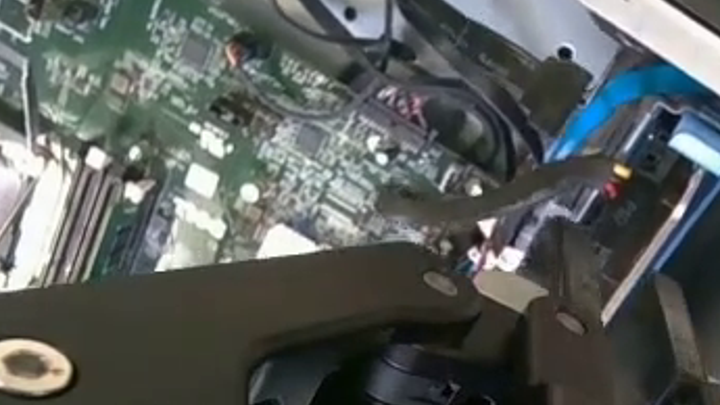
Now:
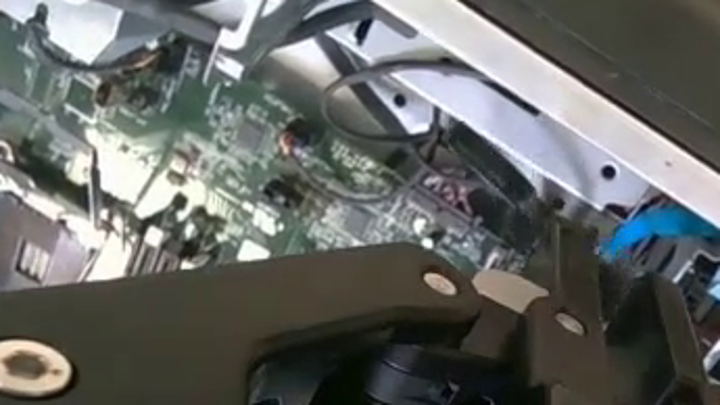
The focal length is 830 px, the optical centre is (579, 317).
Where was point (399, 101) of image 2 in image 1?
[350, 14]
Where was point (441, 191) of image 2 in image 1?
[395, 104]
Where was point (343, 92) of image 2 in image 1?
out of view
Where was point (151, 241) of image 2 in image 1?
[93, 163]
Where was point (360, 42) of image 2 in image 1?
out of view
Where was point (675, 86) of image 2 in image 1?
out of view
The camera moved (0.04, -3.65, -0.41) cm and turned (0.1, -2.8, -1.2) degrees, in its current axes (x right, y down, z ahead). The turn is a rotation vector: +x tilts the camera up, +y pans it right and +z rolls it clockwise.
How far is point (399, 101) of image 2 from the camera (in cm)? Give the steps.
In image 1: (350, 14)
Lens distortion: small
With the camera's turn undone = (350, 14) rotated by (-0.1, 2.8, 1.2) degrees = (399, 15)
Disparity in y = 15 − 101 = -86 px
Pixels from centre = 15 − 317 = -302 px
Depth = (focal length × move down − pixels from centre × move ahead) ÷ disparity = (830 × (-3.65) − (-302) × (-0.41)) ÷ (-86) = (-3029.5 − 123.82) ÷ (-86) = -3153.32 ÷ (-86) = 36.7 cm
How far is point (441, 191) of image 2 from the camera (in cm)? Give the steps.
In image 1: (395, 104)
Lens distortion: small
With the camera's turn undone = (395, 104) rotated by (-0.1, 2.8, 1.2) degrees = (442, 104)
Disparity in y = 104 − 191 = -87 px
Pixels from centre = 104 − 317 = -213 px
Depth = (focal length × move down − pixels from centre × move ahead) ÷ disparity = (830 × (-3.65) − (-213) × (-0.41)) ÷ (-87) = (-3029.5 − 87.33) ÷ (-87) = -3116.83 ÷ (-87) = 35.8 cm
